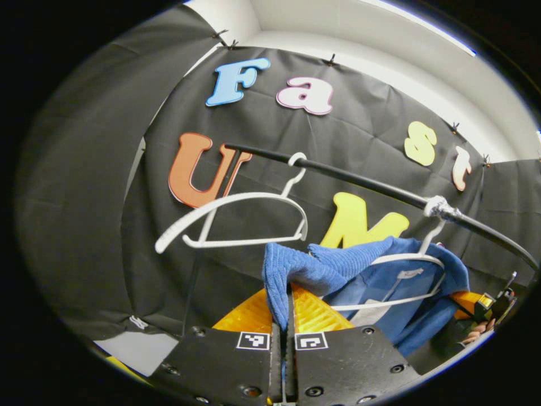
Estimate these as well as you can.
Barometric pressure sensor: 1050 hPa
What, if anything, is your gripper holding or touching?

Part of a blue garment.

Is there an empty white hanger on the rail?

Yes, there is.

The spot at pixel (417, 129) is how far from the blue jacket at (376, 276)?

Just about 76.3 centimeters.

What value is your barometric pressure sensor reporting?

My barometric pressure sensor is reporting 1050 hPa.

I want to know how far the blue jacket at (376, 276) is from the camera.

Estimated at 16.5 centimeters.

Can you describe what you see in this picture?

A gripper is in front of a black rail with white hangers and a blue garment, against a dark cloth backdrop decorated with large colorful letters.

